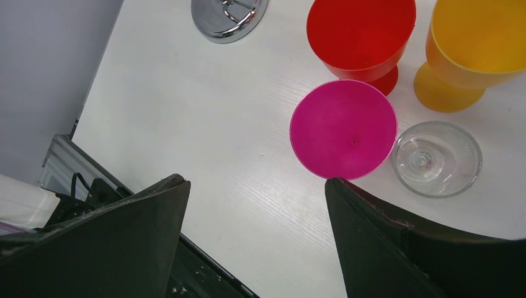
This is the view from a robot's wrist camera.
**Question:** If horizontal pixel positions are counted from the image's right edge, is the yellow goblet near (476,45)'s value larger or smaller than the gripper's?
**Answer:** smaller

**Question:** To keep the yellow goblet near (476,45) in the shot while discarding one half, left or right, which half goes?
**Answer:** left

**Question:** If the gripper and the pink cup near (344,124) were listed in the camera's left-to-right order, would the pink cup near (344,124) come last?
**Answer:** yes

